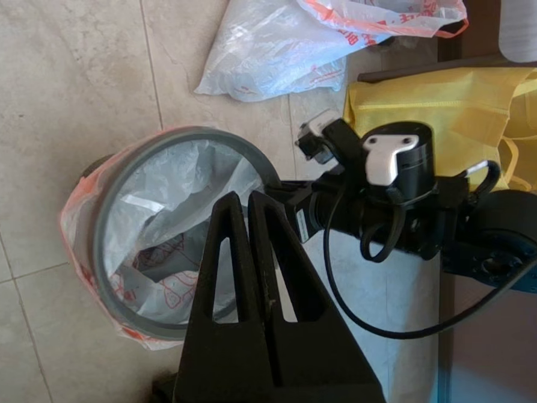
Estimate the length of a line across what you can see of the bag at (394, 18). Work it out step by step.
Actual size ≈ 23.3 cm
Endpoints: (316, 18), (466, 18)
Size in pixels = 466 − 316 = 150 px
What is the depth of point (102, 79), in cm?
65.3
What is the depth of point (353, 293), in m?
1.050
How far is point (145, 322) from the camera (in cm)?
43.2
